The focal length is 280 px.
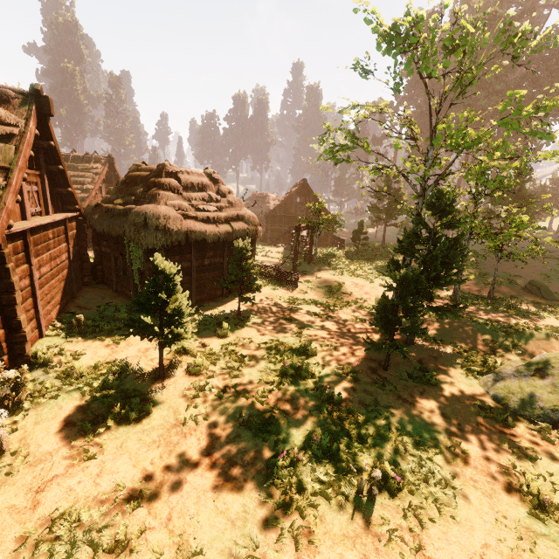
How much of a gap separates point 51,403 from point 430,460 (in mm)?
9183

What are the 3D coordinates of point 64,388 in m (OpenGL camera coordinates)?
(-5.83, -2.95, -7.57)

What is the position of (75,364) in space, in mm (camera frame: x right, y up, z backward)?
(-5872, -2452, -8047)

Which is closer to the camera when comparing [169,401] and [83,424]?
[83,424]

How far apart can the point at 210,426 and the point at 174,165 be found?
11.4 m

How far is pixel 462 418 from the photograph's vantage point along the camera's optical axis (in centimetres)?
768

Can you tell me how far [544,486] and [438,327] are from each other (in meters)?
7.98

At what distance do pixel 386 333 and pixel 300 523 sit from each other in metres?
5.77

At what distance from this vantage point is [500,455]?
6.57 metres

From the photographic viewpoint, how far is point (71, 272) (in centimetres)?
1266

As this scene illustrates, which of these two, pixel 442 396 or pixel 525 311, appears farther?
pixel 525 311

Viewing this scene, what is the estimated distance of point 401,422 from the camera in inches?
290

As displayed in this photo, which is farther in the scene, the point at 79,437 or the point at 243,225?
the point at 243,225

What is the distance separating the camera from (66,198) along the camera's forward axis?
1295 centimetres

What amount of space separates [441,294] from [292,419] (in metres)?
15.2

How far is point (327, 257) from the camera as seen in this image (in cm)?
2609

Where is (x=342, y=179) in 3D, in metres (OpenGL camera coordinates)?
(15.82, 24.98, -69.81)

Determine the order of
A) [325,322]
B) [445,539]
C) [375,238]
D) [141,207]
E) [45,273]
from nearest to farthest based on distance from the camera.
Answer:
1. [445,539]
2. [45,273]
3. [141,207]
4. [325,322]
5. [375,238]

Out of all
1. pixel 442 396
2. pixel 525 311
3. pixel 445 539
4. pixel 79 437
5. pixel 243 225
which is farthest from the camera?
pixel 525 311

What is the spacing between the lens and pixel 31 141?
8.76m

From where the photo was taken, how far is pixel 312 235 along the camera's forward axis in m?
23.5

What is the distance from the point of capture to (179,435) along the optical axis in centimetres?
648

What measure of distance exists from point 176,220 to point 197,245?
194 centimetres
